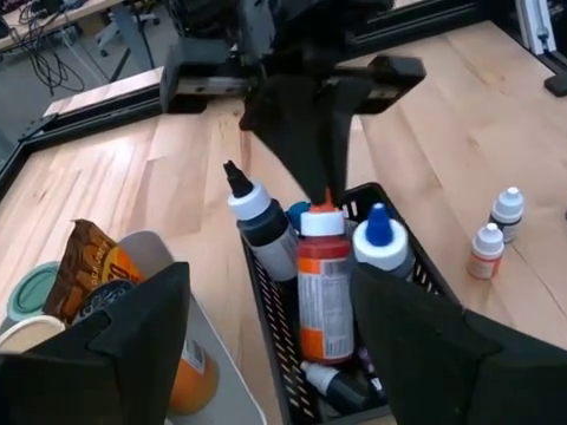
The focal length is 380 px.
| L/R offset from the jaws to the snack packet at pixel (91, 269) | Left 0.11 m |
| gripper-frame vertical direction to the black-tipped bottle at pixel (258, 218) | Down |
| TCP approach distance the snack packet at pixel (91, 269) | 0.13 m |
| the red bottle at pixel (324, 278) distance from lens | 0.24 m |
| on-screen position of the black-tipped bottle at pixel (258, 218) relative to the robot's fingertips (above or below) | Above |
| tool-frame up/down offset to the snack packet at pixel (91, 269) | Down 0.06 m |
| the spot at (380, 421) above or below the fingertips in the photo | Below |
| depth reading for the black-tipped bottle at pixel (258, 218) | 0.26 m |
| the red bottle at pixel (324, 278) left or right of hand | Right |
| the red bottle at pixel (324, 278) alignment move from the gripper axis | Right 0.04 m, then down 0.06 m |
